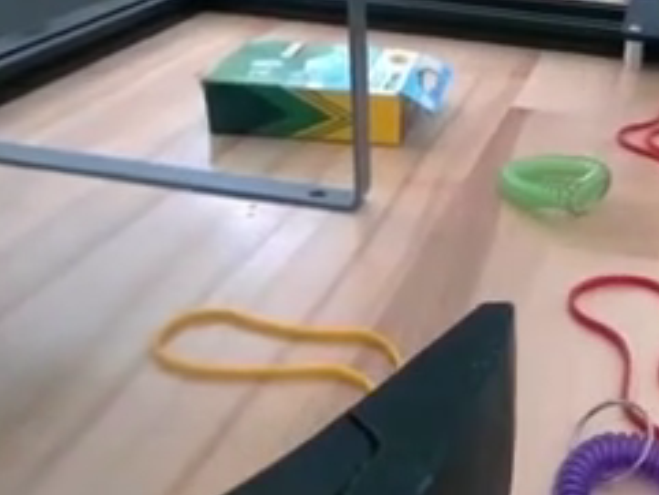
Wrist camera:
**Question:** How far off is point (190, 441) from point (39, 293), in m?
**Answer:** about 0.103 m

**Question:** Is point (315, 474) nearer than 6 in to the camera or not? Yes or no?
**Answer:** yes

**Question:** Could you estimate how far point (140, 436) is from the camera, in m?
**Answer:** about 0.270 m

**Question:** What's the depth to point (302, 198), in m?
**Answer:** about 0.392 m

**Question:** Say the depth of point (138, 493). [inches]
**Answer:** about 9.9 in

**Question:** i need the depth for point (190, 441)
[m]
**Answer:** about 0.266 m

